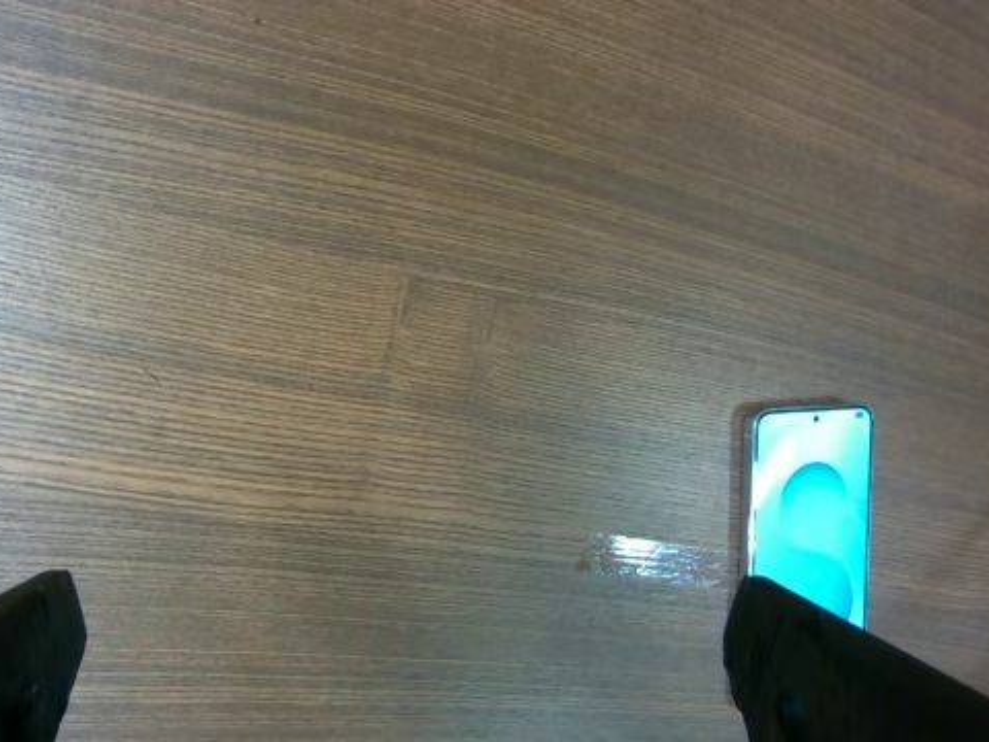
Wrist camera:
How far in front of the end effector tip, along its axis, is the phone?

About 186 mm.

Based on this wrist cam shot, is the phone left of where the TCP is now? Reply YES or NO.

NO.

